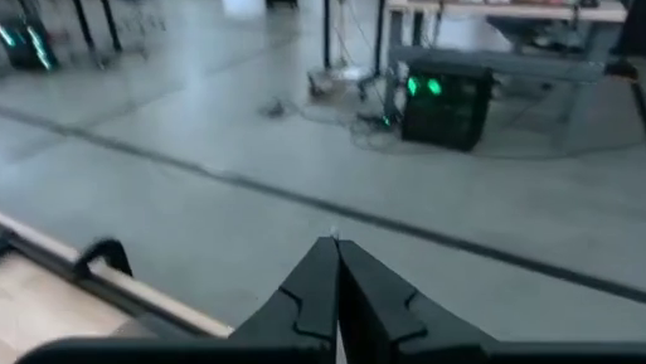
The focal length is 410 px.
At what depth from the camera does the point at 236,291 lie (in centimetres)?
163.6

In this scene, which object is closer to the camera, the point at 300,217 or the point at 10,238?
the point at 10,238

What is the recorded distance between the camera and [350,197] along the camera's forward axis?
2.21 metres

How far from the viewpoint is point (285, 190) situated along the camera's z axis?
2.26m

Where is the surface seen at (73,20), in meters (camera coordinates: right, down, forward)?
(-3.086, -1.994, 4.900)

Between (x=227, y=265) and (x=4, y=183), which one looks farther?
(x=4, y=183)

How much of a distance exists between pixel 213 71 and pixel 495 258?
3179mm

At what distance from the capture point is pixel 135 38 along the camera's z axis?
499.2 centimetres

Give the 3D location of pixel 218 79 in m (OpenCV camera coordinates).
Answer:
(-0.976, -0.948, 3.783)

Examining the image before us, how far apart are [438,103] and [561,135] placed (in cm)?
92.0

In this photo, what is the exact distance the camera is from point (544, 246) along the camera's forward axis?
1.90m

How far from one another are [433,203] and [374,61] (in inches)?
70.23

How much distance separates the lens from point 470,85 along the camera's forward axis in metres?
2.50

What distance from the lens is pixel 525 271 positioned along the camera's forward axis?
5.770 feet

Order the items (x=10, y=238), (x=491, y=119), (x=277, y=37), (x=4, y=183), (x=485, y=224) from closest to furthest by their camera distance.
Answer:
1. (x=10, y=238)
2. (x=485, y=224)
3. (x=4, y=183)
4. (x=491, y=119)
5. (x=277, y=37)

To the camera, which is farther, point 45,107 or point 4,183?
point 45,107

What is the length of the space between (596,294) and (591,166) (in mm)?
1118

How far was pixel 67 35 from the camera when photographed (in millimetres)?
4665

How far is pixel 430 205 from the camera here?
7.076ft

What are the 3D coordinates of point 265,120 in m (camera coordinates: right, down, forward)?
(-0.435, -0.458, 3.050)

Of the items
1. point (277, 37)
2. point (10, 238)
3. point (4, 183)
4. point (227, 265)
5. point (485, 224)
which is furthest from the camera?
point (277, 37)

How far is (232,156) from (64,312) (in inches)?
84.27

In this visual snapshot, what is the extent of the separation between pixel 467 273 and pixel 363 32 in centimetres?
293.0
